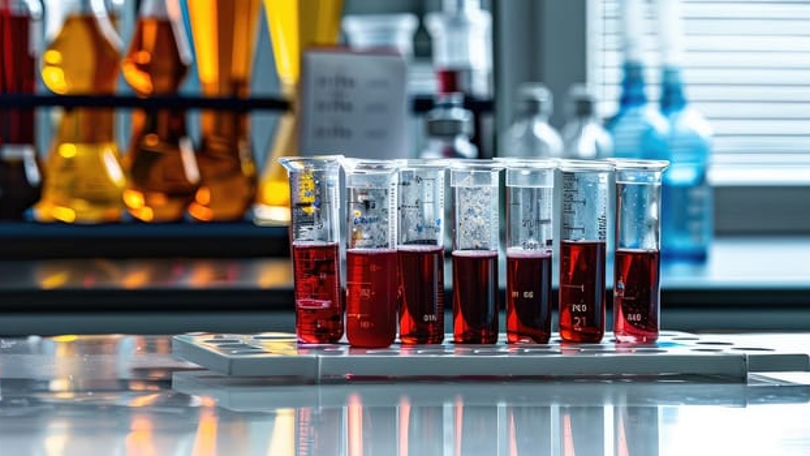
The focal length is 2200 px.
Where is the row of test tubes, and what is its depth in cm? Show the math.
Position in the image: (418, 241)
Edges: (293, 249), (658, 249)
Size in pixels = 658 - 293 = 365 px
True size ≈ 22.8 cm
Depth = focal length * true size / size in pixels = 2200 * 22.8 / 365 = 137.4 cm
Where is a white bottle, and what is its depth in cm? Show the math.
Position in the image: (533, 125)
Edges: (530, 156), (535, 84)
Size in pixels = sqrt((535 - 530)^2 + (156 - 84)^2) = 72 px
True size ≈ 7.1 cm
Depth = focal length * true size / size in pixels = 2200 * 7.1 / 72 = 216.9 cm
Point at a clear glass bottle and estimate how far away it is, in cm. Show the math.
Position in the image: (584, 128)
Edges: (576, 85), (590, 159)
Size in pixels = sqrt((590 - 576)^2 + (159 - 85)^2) = 75 px
True size ≈ 7.3 cm
Depth = focal length * true size / size in pixels = 2200 * 7.3 / 75 = 214.1 cm
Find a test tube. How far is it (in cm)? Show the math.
Position in the image: (315, 246)
Edges: (313, 156), (321, 343)
Size in pixels = sqrt((321 - 313)^2 + (343 - 156)^2) = 187 px
True size ≈ 11.7 cm
Depth = focal length * true size / size in pixels = 2200 * 11.7 / 187 = 137.6 cm
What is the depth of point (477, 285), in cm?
137.2
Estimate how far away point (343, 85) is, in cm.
212.6
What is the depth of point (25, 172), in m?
2.132
